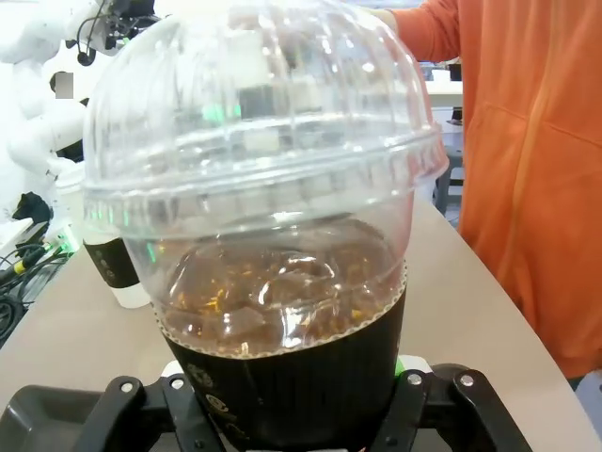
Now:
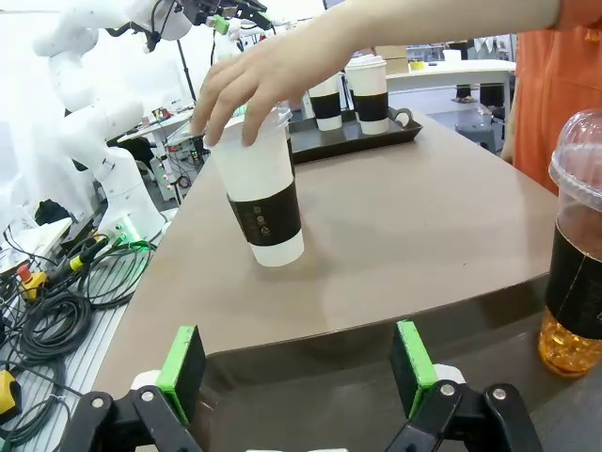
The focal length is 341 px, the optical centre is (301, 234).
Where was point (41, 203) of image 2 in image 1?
[23, 195]
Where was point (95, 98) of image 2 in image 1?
[44, 109]
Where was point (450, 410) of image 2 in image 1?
on the gripper
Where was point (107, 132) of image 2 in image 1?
[53, 144]
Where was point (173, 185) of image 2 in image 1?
hidden
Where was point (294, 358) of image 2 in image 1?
[83, 408]
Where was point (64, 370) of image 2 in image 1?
out of view
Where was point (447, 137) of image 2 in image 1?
hidden
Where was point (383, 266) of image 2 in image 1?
hidden
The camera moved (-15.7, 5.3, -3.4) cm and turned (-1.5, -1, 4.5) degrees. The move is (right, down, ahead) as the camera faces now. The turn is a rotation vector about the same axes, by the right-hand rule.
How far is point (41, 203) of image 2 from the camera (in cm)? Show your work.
Match in image 1: (23, 195)
Lens distortion: too large to triangulate
Estimated depth: about 211.8 cm
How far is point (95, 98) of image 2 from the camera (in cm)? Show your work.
Match in image 1: (44, 109)
Lens distortion: too large to triangulate
Estimated depth: about 70.8 cm
